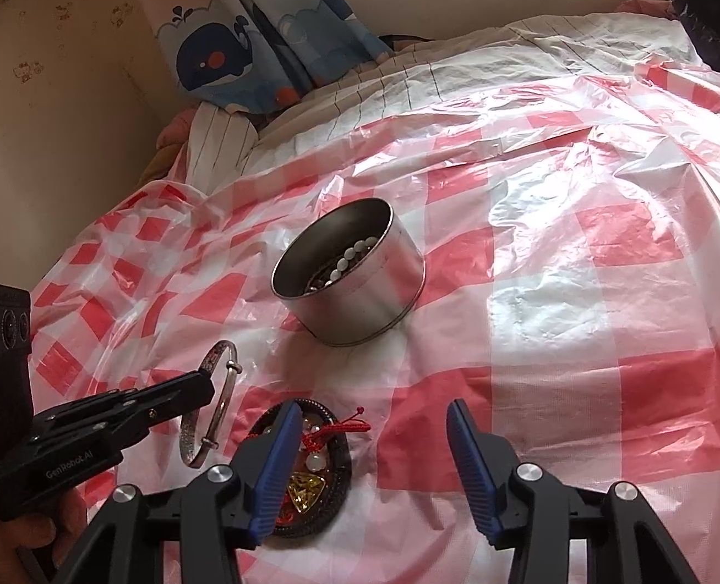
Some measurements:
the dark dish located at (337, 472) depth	149 millimeters
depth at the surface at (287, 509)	147 millimeters
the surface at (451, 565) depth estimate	96 millimeters
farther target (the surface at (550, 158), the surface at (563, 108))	the surface at (563, 108)
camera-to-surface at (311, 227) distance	267 millimeters
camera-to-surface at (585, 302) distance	137 millimeters
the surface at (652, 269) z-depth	125 millimeters
